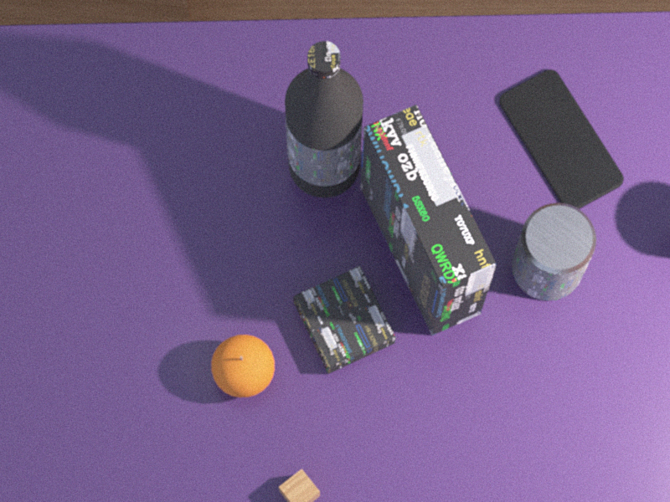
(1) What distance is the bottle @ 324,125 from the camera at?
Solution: Approximately 6.0 feet.
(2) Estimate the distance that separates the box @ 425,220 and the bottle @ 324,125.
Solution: Approximately 0.4 feet.
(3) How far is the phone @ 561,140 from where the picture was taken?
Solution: Approximately 6.6 feet.
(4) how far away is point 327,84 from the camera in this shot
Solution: Approximately 5.8 feet.
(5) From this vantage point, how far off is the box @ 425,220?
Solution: Approximately 5.9 feet.
